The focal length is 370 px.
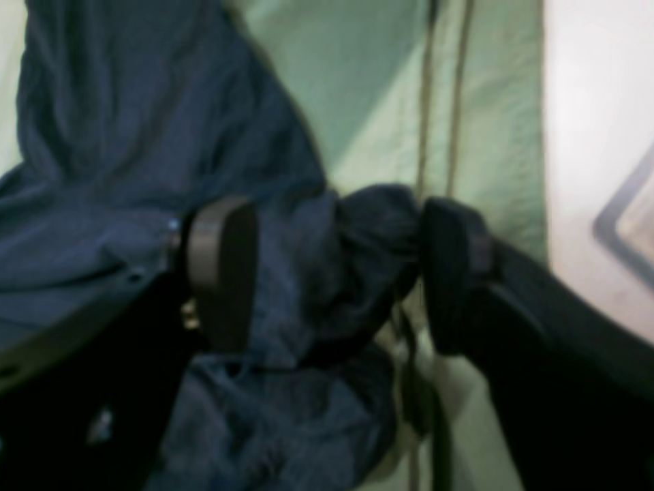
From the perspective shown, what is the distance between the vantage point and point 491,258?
78 millimetres

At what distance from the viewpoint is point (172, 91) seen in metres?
0.202

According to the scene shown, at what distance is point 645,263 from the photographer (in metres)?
0.148

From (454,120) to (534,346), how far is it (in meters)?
0.136

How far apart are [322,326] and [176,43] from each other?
0.572 ft

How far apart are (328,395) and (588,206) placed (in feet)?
0.445

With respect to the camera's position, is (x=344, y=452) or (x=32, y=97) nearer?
(x=344, y=452)

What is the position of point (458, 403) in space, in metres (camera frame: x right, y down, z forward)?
(0.056, 0.066, 0.156)

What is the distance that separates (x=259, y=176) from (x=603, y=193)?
0.151m

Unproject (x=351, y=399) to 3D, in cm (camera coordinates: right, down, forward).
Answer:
(1.0, 6.1, 14.8)

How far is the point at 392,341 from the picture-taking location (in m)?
0.153

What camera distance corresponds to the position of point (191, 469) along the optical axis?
162 millimetres

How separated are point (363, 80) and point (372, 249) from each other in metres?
0.091

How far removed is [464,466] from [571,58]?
184mm

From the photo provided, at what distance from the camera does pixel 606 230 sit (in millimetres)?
154

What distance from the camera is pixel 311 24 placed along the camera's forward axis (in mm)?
201

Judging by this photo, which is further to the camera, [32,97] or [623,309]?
[32,97]

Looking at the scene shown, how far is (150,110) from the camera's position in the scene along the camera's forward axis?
0.204 meters

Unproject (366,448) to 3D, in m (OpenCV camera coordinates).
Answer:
(0.016, 0.079, 0.144)

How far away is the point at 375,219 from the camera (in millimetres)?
159
